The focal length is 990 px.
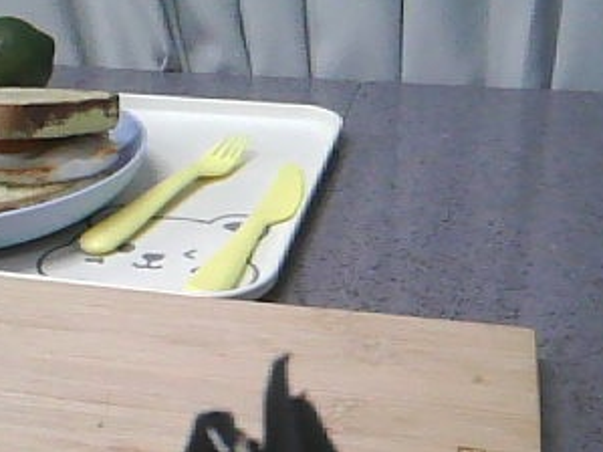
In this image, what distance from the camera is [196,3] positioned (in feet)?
2.519

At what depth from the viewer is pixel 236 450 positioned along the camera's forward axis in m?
0.100

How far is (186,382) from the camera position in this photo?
388mm

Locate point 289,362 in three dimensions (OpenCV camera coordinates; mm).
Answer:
(-5, 54, 397)

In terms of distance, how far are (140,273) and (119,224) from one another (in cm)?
4.4

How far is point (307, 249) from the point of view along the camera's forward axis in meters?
0.525

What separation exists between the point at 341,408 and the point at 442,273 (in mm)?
146

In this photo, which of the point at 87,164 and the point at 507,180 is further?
the point at 507,180

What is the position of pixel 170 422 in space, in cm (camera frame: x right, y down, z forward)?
(-4.8, 7.3, 36.6)

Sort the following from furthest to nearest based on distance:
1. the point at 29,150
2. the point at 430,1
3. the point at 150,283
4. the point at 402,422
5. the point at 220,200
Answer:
1. the point at 430,1
2. the point at 220,200
3. the point at 29,150
4. the point at 150,283
5. the point at 402,422

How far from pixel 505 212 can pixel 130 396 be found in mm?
269

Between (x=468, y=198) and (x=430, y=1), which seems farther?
(x=430, y=1)

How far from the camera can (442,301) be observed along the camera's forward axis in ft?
1.564

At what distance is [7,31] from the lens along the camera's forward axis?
659 mm

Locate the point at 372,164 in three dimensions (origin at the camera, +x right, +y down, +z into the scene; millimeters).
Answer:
(44, -39, 628)

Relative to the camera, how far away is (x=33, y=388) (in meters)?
0.384

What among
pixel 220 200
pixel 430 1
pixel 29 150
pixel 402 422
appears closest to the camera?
pixel 402 422

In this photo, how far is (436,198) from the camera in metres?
0.582

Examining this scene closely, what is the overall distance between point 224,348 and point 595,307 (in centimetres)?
18.0

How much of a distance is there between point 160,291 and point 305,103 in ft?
1.027

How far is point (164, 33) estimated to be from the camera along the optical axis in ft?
2.565

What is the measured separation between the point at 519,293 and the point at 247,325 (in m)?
0.141
